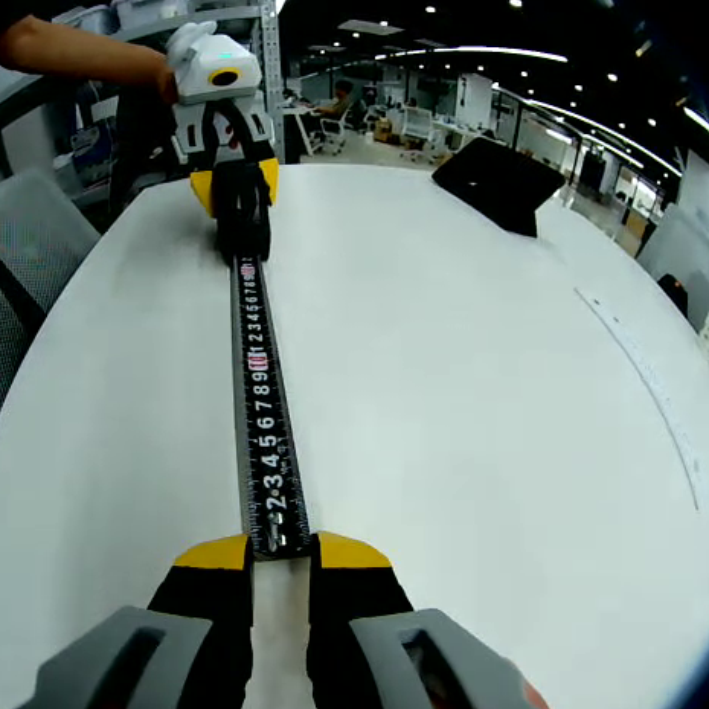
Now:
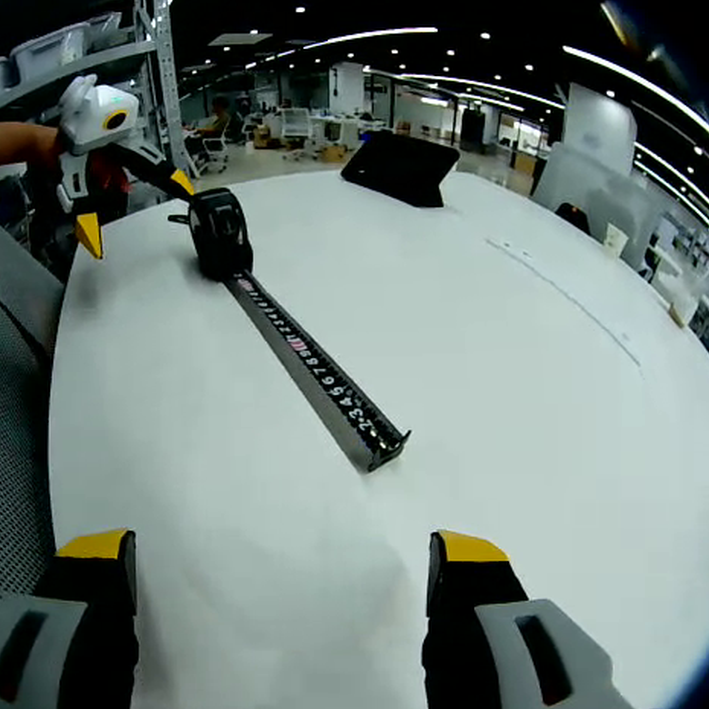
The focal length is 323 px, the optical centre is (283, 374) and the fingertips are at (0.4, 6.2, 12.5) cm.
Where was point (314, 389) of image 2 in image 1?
[242, 430]
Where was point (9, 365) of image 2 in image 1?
[1, 316]
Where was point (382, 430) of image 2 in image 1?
[292, 520]
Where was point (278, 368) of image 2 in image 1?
[229, 383]
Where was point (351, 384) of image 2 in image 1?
[288, 439]
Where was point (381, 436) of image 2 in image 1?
[287, 529]
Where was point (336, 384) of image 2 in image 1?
[271, 432]
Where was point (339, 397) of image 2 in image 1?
[265, 450]
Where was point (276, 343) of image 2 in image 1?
[236, 354]
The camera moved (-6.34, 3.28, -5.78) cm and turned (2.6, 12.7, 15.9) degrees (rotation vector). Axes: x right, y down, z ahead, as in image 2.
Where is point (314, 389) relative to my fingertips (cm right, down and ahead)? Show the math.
Match in image 1: (242, 430)
Lens distortion: small
Corrected for the turn = (242, 430) rotated by (-2.6, -12.7, -15.9) degrees = (187, 468)
Shift in x = 187 - 314 = -127 px
Pixels from centre = 187 - 283 = -96 px
Depth = (focal length × move right - pixels from centre × move ahead) / shift = (323 × (-6.34) - (-96) × (-5.78)) / (-127) = (-2047.82 - 554.88) / (-127) = -2602.7 / (-127) = 20.5 cm
Right of the camera = (x - centre x) × depth / focal length = (314 - 283) × 20.5 / 323 = 2.0 cm
Down from the camera = (y - centre y) × depth / focal length = (389 - 374) × 20.5 / 323 = 1.0 cm
Offset = (right, down, depth) - fingertips = (2.0, 1.0, 20.5) - (0.4, 6.2, 12.5) = (1.6, -5.2, 8.0) cm
Between the fingers? no
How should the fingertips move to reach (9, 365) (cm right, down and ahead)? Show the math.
Match in image 1: (1, 316)
Lens distortion: too large to triangulate
Depth by eye ≈ 19.9 cm
Right of the camera ≈ -22.9 cm
Down from the camera ≈ -0.8 cm
Offset = (right, down, depth) - fingertips = (-22.9, -0.8, 19.9) - (0.4, 6.2, 12.5) = (-23.3, -7.0, 7.4) cm
Between the fingers? no
